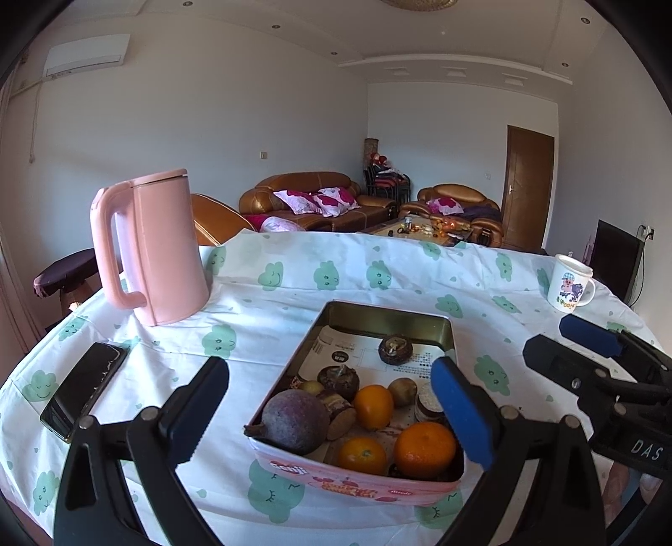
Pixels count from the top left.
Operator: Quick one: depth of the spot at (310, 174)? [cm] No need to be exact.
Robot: 314 centimeters
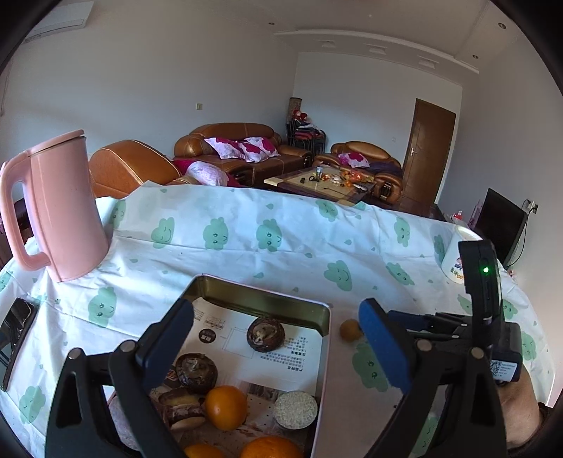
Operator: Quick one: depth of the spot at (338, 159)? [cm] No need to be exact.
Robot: 334 centimeters
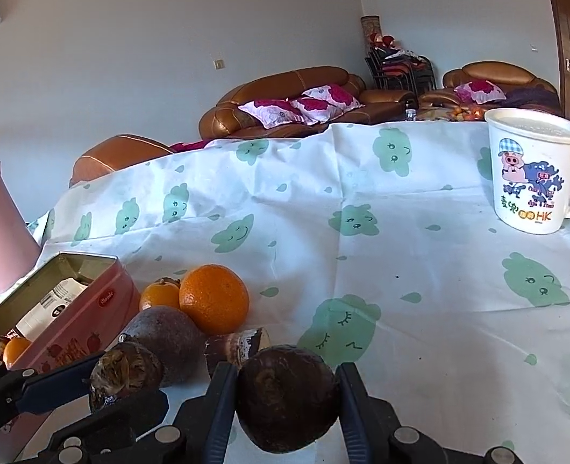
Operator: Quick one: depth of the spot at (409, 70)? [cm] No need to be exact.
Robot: 345 centimeters
